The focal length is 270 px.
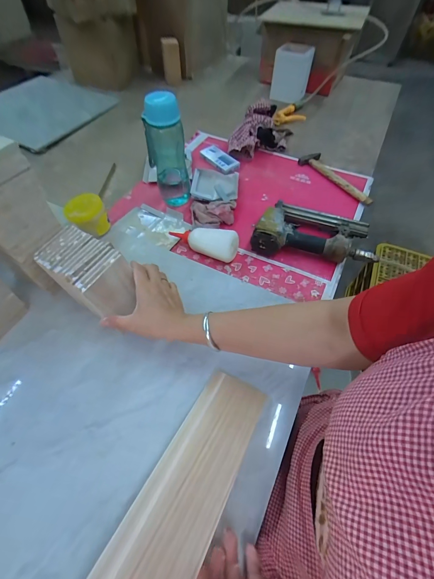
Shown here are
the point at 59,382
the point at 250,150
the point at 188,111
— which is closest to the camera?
the point at 59,382

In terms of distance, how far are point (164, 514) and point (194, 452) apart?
70 mm

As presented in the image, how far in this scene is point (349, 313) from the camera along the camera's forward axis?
291mm

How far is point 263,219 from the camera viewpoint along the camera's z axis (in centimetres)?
57.1

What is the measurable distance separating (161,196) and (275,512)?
675 millimetres

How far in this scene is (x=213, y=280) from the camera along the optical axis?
1.779ft

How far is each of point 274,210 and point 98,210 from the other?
36.8 cm

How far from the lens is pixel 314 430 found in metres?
0.397

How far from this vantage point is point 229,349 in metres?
0.384

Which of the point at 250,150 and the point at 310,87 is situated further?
the point at 310,87

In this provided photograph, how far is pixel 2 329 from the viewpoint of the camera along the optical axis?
45.8cm

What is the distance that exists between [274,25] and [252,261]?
3.318 feet

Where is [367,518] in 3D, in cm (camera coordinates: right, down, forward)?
(10.1, 15.4, 18.3)

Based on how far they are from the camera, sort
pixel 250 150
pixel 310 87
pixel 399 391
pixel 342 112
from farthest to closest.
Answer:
pixel 310 87 > pixel 342 112 > pixel 250 150 > pixel 399 391

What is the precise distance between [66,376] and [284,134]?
0.919 metres

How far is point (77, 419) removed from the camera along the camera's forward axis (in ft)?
1.302

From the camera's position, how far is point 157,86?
1182 millimetres

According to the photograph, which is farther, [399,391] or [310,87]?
[310,87]

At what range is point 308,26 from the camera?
96.4cm

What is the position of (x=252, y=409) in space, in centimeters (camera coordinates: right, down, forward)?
(5.3, 17.5, 39.9)

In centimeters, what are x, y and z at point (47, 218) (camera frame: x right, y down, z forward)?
(-27.1, -11.3, 43.7)

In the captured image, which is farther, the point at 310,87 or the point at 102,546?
the point at 310,87

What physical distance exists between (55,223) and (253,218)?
0.433m
